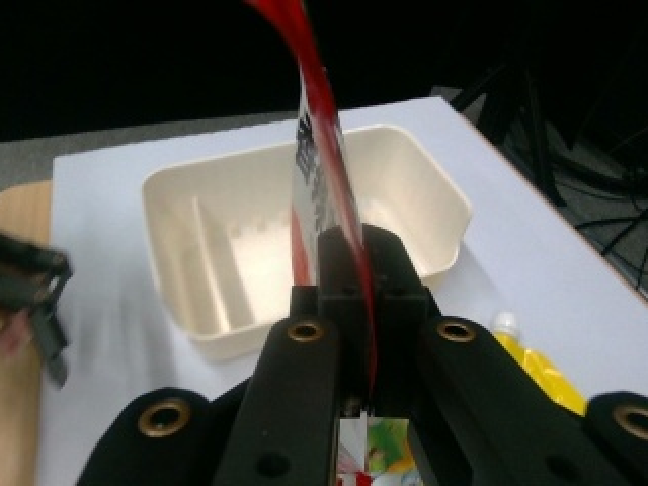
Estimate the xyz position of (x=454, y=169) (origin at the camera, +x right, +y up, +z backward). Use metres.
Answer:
(0.150, 0.085, -0.511)

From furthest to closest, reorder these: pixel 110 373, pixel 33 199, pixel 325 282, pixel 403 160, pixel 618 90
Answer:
1. pixel 618 90
2. pixel 33 199
3. pixel 403 160
4. pixel 110 373
5. pixel 325 282

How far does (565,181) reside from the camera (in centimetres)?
148.1

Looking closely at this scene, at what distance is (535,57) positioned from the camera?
4.514ft

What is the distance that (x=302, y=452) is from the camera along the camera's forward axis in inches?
1.95

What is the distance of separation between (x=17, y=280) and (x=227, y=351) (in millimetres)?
145

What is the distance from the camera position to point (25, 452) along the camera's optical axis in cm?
30.7

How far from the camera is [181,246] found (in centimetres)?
39.3

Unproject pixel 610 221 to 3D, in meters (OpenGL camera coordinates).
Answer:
(0.873, 0.065, -1.360)

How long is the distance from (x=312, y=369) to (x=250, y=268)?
34.0cm

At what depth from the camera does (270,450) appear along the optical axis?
0.163 feet

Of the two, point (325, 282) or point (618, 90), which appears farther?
point (618, 90)

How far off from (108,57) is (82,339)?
110.9 cm

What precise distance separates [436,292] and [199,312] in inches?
8.07

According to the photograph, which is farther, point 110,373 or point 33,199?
point 33,199

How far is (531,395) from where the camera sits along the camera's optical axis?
5.9 cm

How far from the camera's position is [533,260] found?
0.425m

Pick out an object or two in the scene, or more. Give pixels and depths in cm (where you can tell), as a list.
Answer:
- tray (434, 203): 37.9 cm
- red packet (318, 173)
